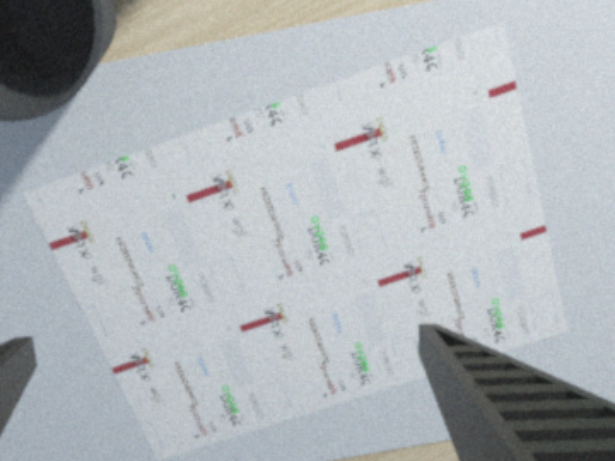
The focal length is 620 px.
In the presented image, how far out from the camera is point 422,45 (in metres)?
0.355

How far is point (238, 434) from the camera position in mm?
431

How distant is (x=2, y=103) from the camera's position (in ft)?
0.877

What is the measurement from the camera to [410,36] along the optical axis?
1.157 ft

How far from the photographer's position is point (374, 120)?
1.202 ft

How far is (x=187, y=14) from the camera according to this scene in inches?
13.31

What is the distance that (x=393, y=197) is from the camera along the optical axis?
0.383 metres

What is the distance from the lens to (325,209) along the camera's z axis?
38.2cm

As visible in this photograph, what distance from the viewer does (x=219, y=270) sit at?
38.9 centimetres
